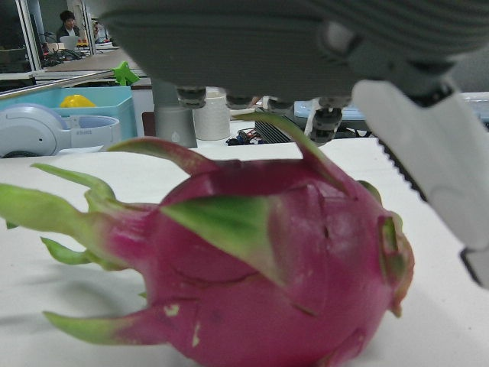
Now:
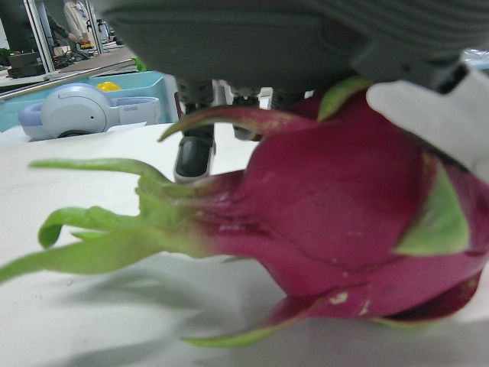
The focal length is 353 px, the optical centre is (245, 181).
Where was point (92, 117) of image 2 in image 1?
[40, 139]
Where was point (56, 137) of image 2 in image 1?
[2, 156]
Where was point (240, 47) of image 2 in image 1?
on the gripper
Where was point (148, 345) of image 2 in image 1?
out of view
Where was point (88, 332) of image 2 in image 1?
out of view
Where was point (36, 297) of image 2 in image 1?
out of view
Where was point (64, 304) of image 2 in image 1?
out of view
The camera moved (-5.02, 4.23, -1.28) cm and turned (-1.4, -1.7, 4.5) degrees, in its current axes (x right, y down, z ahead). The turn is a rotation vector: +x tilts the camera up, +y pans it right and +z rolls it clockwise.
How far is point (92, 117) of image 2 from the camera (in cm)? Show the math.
Match in image 1: (40, 139)
Lens distortion: small
With the camera's turn undone = (40, 139) rotated by (1.4, 1.7, -4.5) degrees = (50, 147)
Disparity in x = 50 − 92 = -42 px
Pixels from centre = 50 − 245 = -195 px
Depth = (focal length × move right − pixels from centre × move ahead) / disparity = (353 × (-5.02) − (-195) × (-1.28)) / (-42) = (-1772.06 − 249.6) / (-42) = -2021.66 / (-42) = 48.1 cm
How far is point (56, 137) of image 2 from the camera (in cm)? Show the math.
Match in image 1: (2, 156)
Lens distortion: small
With the camera's turn undone = (2, 156) rotated by (1.4, 1.7, -4.5) degrees = (15, 166)
Disparity in x = 15 − 56 = -41 px
Pixels from centre = 15 − 245 = -230 px
Depth = (focal length × move right − pixels from centre × move ahead) / disparity = (353 × (-5.02) − (-230) × (-1.28)) / (-41) = (-1772.06 − 294.4) / (-41) = -2066.46 / (-41) = 50.4 cm
